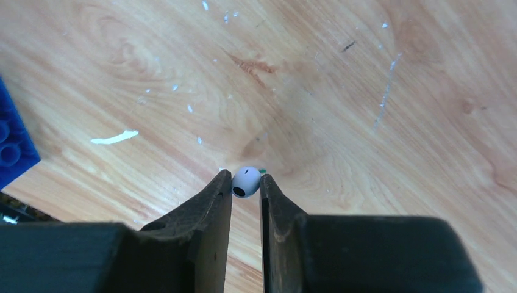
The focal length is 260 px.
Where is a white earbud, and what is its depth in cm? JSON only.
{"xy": [247, 181], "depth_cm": 13.9}
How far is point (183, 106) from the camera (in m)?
0.149
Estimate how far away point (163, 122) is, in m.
0.156
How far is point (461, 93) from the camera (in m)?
0.131
